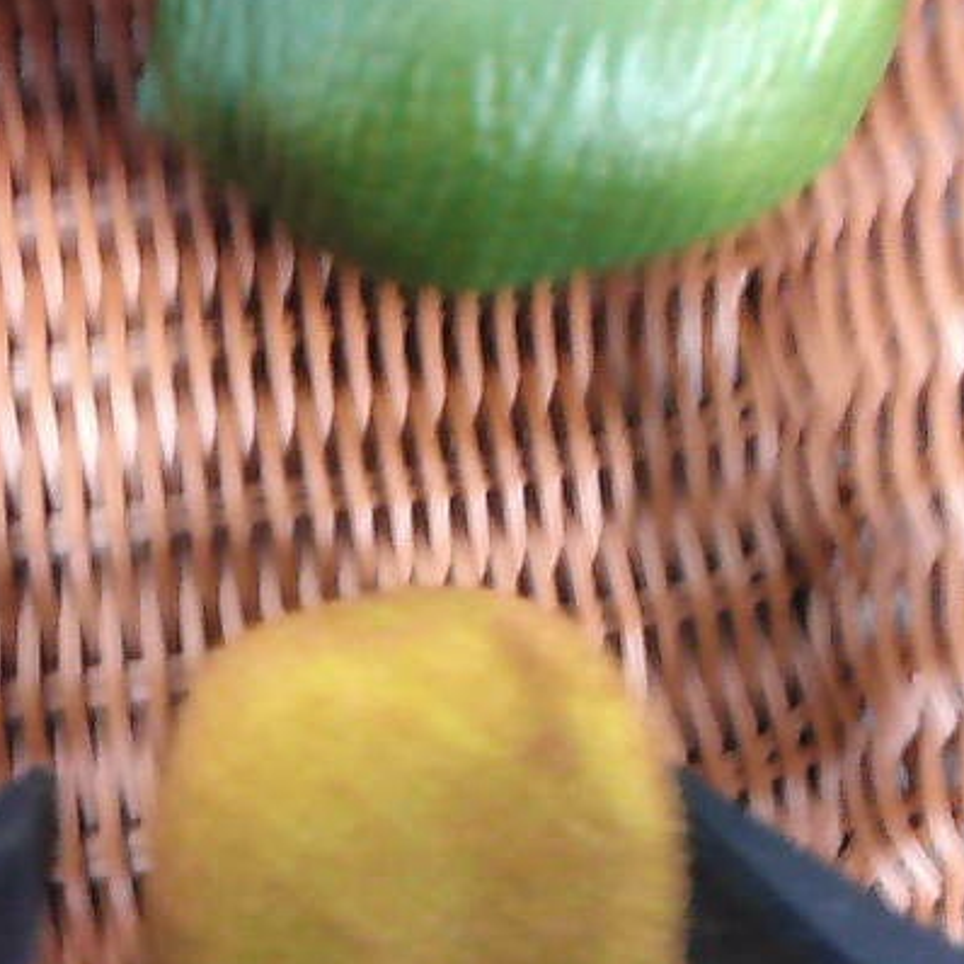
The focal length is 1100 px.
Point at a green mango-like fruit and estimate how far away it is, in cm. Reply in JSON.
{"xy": [529, 95], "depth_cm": 10.7}
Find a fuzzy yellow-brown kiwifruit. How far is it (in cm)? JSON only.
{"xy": [410, 844], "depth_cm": 9.4}
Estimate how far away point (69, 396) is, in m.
0.15
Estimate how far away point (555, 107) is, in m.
0.11
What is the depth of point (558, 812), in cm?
9.7
